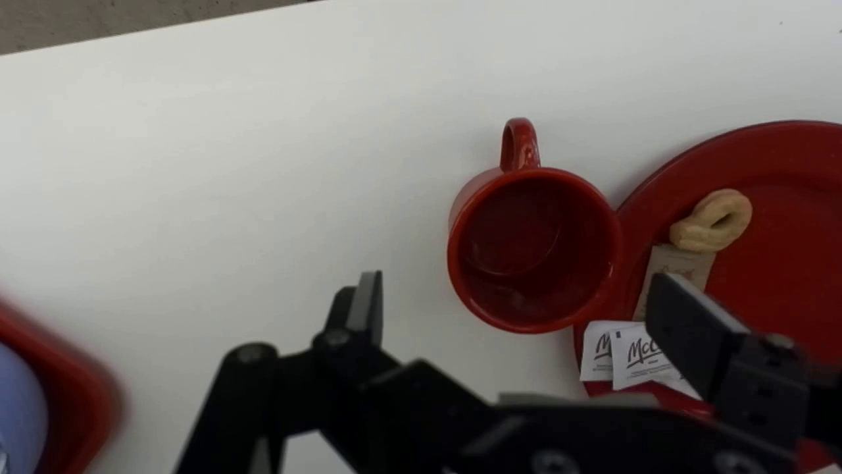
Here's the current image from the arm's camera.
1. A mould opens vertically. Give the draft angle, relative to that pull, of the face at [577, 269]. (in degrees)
3
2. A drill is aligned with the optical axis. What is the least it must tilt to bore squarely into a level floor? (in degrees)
13
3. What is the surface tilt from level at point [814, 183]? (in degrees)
32
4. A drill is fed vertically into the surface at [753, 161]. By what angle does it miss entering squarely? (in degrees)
10
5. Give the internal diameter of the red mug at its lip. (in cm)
8.1
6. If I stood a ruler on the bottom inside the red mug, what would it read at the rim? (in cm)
8.1
